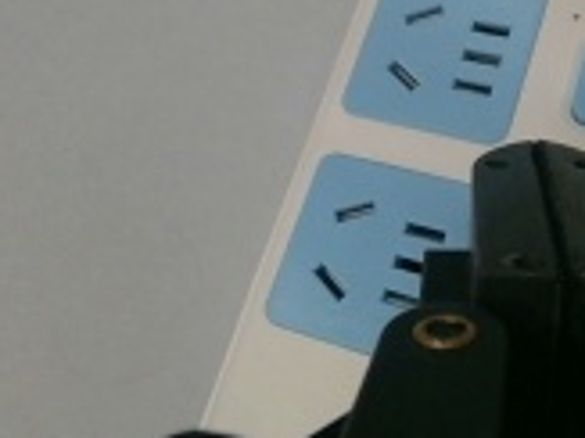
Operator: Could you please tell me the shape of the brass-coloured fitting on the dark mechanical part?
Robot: It is a round ring with a dark centre.
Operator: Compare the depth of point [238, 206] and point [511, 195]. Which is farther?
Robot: The more distant is point [238, 206].
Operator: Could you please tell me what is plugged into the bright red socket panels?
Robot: The socket panels are actually light blue rather than red, and I can't see anything clearly plugged into them.
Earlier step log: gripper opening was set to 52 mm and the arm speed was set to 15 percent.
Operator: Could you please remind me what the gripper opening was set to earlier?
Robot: The gripper opening was set to 52 mm.
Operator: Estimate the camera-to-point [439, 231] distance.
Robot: Maybe 13.8 centimeters.
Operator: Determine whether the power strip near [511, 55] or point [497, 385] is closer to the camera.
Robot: Point [497, 385] is closer to the camera.
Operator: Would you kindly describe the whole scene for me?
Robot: A white power strip with light blue socket panels lies at an angle on a plain grey surface. A dark mechanical part, likely the gripper, covers the lower right of the view and hides some of the sockets.
